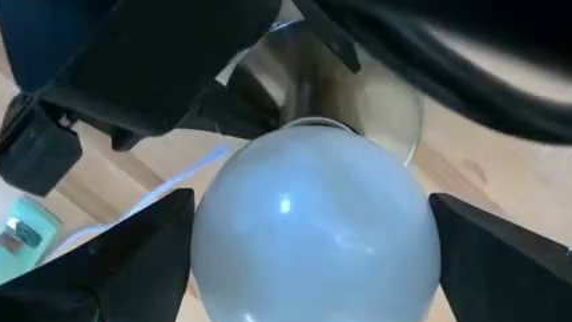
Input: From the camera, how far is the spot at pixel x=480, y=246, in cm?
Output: 8.4cm
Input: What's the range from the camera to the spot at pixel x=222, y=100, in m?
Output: 0.170m
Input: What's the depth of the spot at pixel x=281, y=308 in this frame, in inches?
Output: 3.6in
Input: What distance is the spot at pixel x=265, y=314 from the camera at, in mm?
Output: 92mm
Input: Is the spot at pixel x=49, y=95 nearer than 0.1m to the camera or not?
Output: Yes
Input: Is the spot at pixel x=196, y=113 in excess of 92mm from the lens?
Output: Yes
